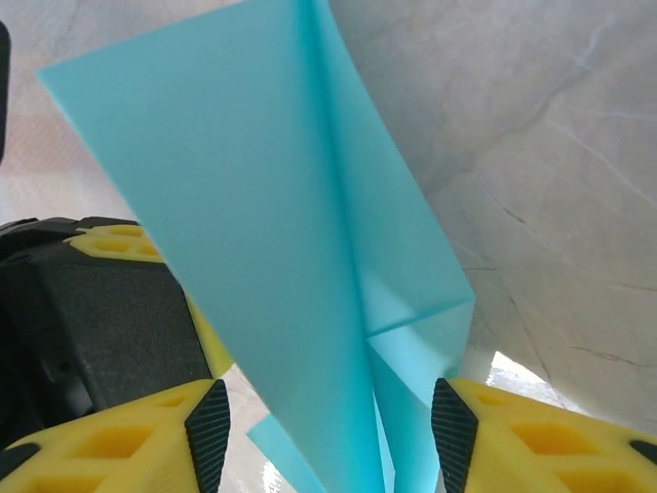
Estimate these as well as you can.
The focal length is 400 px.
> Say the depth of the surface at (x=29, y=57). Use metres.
Approx. 0.241m.
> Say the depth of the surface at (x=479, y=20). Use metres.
Approx. 0.087m.
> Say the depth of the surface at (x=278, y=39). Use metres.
Approx. 0.091m.
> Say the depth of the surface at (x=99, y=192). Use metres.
Approx. 0.226m.
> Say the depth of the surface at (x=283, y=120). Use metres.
Approx. 0.093m.
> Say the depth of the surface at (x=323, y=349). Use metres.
Approx. 0.106m.
